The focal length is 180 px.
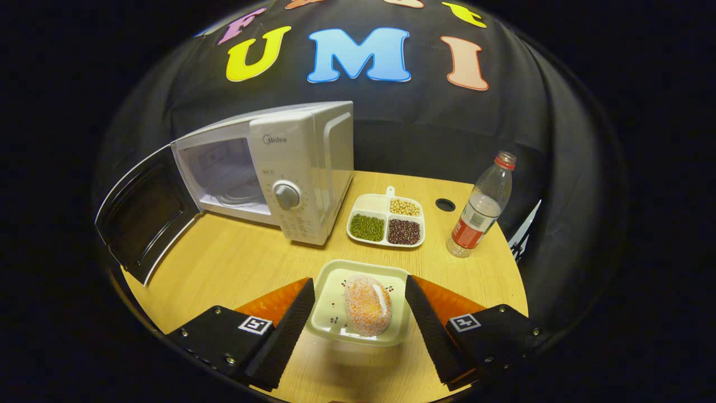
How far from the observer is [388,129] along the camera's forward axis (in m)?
0.530

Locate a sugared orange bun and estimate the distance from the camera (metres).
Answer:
[367,305], 0.195 metres

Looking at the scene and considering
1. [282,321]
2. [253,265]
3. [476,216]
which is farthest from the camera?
[253,265]

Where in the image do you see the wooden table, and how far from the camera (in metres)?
(235,263), 0.273 metres

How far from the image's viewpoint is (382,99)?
18.42 inches

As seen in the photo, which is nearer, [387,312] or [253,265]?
[387,312]

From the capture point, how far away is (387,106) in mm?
481

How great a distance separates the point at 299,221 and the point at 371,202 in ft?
0.653

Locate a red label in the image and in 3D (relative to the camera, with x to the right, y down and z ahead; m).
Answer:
(467, 236), at (0.189, 0.062, 0.264)

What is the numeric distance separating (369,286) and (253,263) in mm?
226

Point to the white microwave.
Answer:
(302, 168)

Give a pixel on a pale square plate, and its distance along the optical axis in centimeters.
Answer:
(335,319), 21.1 centimeters

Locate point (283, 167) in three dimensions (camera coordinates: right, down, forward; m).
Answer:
(-0.095, -0.054, 0.206)

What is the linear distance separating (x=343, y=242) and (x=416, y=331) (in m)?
0.233

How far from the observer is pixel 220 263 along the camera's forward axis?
0.865ft

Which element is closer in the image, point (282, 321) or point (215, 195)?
point (282, 321)

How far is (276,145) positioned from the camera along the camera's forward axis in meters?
0.185

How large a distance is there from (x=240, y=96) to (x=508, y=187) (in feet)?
2.816

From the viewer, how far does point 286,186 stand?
8.86 inches

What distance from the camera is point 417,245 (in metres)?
0.312

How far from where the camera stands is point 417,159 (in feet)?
1.898

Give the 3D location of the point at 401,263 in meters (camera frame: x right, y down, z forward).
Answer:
(0.077, 0.120, 0.299)
